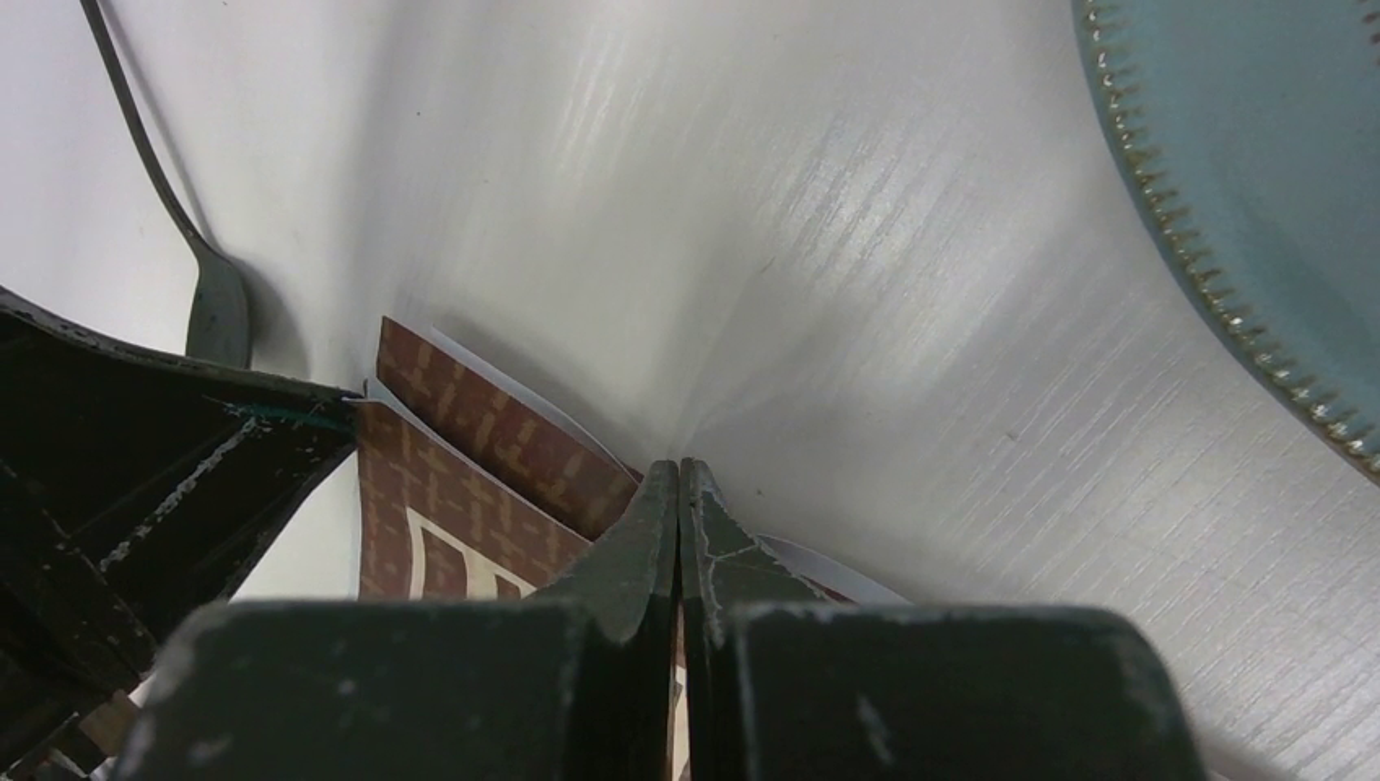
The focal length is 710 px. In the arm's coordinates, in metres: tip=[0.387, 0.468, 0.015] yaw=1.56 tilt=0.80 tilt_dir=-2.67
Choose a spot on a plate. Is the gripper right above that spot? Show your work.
Plate: pixel (1234, 82)
Going straight down, the gripper lands at: (686, 467)
Gap right in the picture ≈ 0.085 m
Gap up in the picture ≈ 0.067 m
Picture right, in the arm's axes = (cos(yaw), sin(yaw)) = (cos(1.56), sin(1.56)) = (0.011, 1.000)
Picture up, in the arm's axes = (-sin(yaw), cos(yaw)) = (-1.000, 0.011)
Move = gap right * picture right + gap up * picture up = 0.085 * (0.011, 1.000) + 0.067 * (-1.000, 0.011) = (-0.066, 0.086) m
Goal = tip + move = (0.387, 0.468) + (-0.066, 0.086) = (0.321, 0.554) m
Length of the move = sqrt((-0.066)^2 + 0.086^2) = 0.108 m
Lined up (within 0.02 m)? 0.108 >= 0.02, so no
